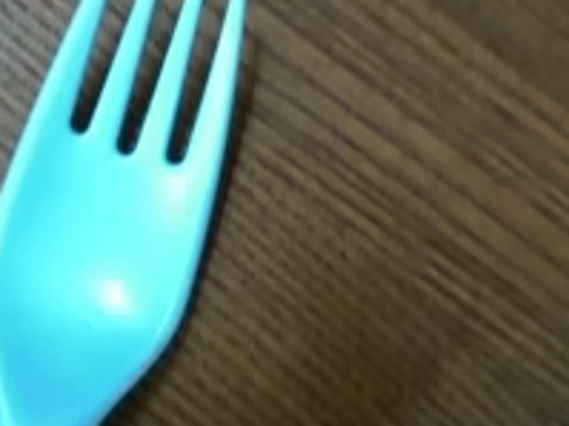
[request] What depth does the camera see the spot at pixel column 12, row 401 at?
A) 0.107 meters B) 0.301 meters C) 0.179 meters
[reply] A) 0.107 meters
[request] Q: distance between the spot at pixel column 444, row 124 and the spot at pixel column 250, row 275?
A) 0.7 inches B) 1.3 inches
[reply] B) 1.3 inches
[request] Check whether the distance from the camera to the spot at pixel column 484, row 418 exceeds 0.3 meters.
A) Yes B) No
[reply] B) No
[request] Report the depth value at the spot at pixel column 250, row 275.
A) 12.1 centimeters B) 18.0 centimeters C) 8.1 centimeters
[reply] A) 12.1 centimeters
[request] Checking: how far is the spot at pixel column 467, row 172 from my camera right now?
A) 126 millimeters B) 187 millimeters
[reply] A) 126 millimeters
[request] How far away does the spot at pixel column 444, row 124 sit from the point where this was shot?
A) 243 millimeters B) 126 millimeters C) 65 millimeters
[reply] B) 126 millimeters
